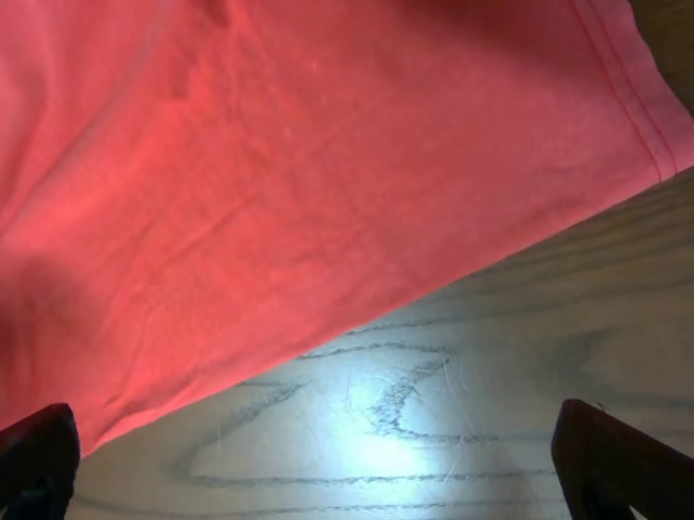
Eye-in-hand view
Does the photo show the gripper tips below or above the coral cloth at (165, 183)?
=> The gripper tips appear below the coral cloth at (165, 183) in the photo.
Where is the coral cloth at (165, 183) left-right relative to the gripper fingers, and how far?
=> Something like 8.4 centimetres to the left.
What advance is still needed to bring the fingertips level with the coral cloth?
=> About 19.5 centimetres, forward only.
